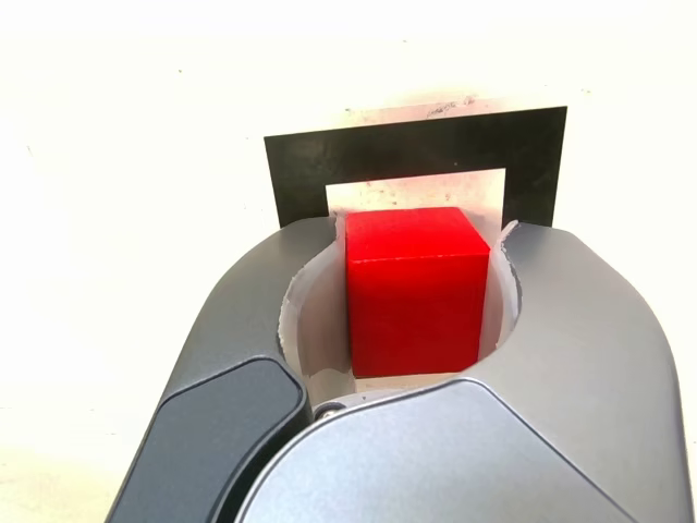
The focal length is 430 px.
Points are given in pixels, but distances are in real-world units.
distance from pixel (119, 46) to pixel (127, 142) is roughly 3 centimeters
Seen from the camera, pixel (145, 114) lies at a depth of 14 centimeters.
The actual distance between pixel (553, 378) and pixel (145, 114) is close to 14 centimeters.
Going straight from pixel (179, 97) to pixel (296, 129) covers 4 centimeters.
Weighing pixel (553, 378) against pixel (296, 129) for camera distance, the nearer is pixel (553, 378).
